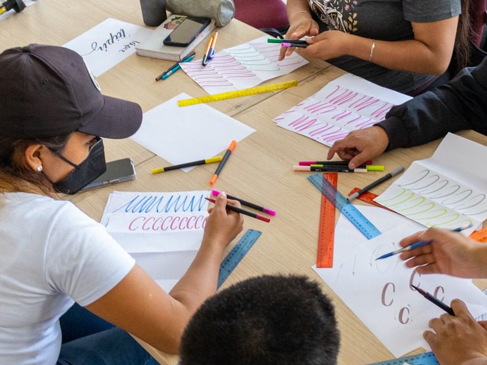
Operator: Depth estimate for the yellow ruler seen at (239, 93), please. Roughly is fine. Don't use digits.
Robot: One hundred seventy-eight centimetres
Operator: I'm curious how long the blue marker seen at (417, 244) is. Roughly is fine. Don't use digits.
Robot: Fifteen centimetres
